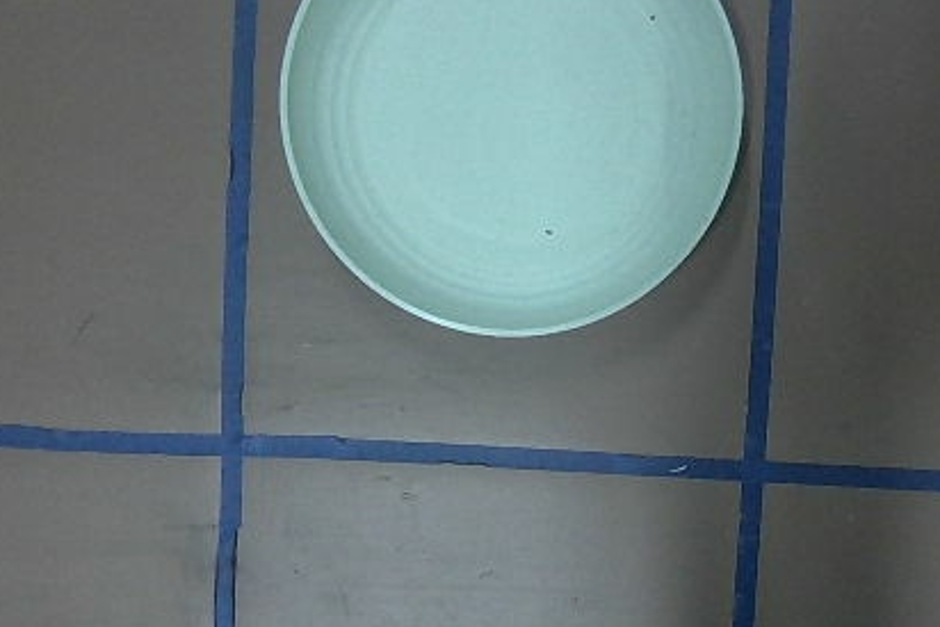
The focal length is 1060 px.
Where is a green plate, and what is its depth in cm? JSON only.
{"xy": [509, 80], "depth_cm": 47.5}
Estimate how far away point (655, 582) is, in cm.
49.1
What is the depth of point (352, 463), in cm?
48.9
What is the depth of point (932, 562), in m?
0.490
